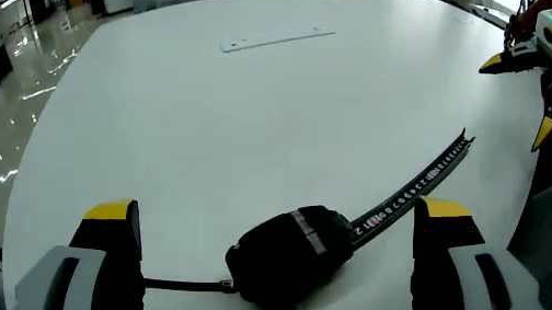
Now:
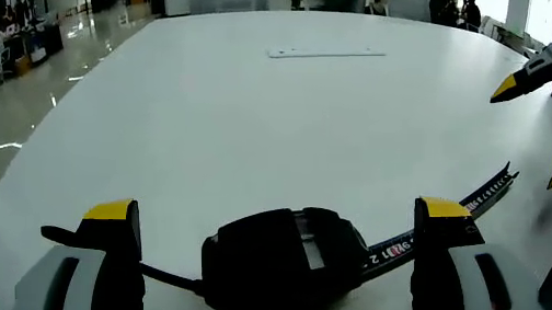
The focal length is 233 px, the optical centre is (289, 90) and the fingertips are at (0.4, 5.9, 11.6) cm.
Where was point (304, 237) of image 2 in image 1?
[307, 231]
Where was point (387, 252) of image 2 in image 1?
[367, 223]
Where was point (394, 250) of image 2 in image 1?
[373, 220]
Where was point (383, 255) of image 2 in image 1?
[365, 226]
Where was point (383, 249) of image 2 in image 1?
[364, 221]
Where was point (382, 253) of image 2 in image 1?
[364, 225]
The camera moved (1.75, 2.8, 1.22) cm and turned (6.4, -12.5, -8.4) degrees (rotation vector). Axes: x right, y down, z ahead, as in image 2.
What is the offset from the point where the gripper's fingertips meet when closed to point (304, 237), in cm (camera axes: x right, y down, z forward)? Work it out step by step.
In image 1: (307, 231)
Lens distortion: too large to triangulate
Depth ≈ 7.4 cm
Right of the camera ≈ 0.6 cm
Down from the camera ≈ 5.5 cm
Offset = (right, down, depth) - fingertips = (0.6, 5.5, 7.4) - (0.4, 5.9, 11.6) = (0.2, -0.4, -4.2) cm
If I closed now, would that point be between the fingertips? maybe
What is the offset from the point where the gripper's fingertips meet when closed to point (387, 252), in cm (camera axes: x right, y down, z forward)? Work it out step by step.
In image 1: (367, 223)
Lens distortion: too large to triangulate
Depth ≈ 13.0 cm
Right of the camera ≈ 7.2 cm
Down from the camera ≈ 12.0 cm
Offset = (right, down, depth) - fingertips = (7.2, 12.0, 13.0) - (0.4, 5.9, 11.6) = (6.8, 6.1, 1.4) cm
If I closed now, would that point be between the fingertips? no
